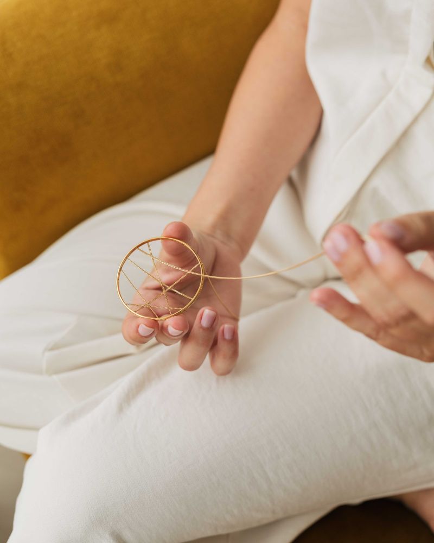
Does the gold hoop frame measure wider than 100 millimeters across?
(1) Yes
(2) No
2
